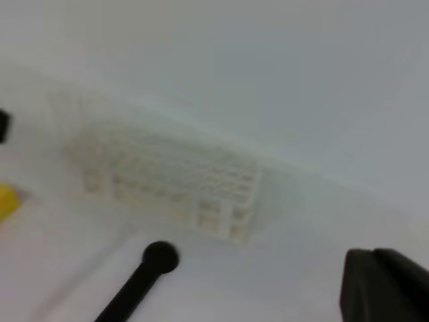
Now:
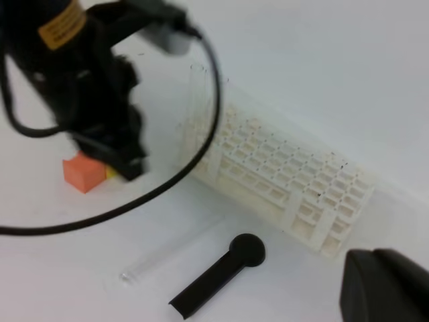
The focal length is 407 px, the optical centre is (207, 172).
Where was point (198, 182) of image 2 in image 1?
[96, 204]
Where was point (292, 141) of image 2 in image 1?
[180, 142]
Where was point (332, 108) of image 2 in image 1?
[212, 102]
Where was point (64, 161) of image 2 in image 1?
out of view
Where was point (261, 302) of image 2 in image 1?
[182, 305]
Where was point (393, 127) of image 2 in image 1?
[268, 108]
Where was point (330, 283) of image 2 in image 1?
[242, 267]
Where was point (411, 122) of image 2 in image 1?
[282, 101]
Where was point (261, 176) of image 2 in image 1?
[156, 183]
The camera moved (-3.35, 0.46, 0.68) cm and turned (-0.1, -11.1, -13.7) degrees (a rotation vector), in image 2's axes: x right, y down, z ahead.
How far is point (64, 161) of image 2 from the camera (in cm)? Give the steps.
In image 1: out of view, so can't triangulate
Estimated depth ~ 50.4 cm
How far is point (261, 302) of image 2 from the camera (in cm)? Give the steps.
In image 1: (182, 305)
Lens distortion: small
With the camera's turn undone = (182, 305) rotated by (0.1, 11.1, 13.7) degrees = (230, 304)
Parallax in x = 230 - 261 = -31 px
Pixels from centre = 230 - 207 = 23 px
Depth = (focal length * move right - pixels from centre * move ahead) / parallax = (407 * (-3.35) - 23 * 0.68) / (-31) = (-1363.45 - 15.64) / (-31) = -1379.09 / (-31) = 44.5 cm
